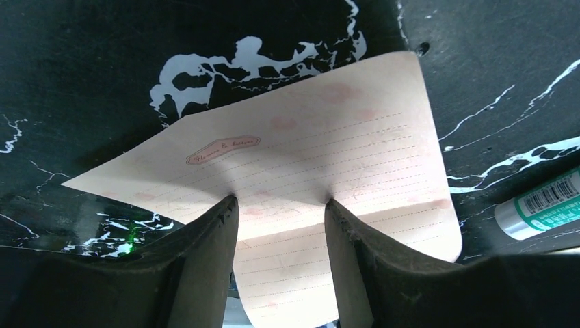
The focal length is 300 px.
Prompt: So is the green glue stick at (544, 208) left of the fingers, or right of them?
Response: right

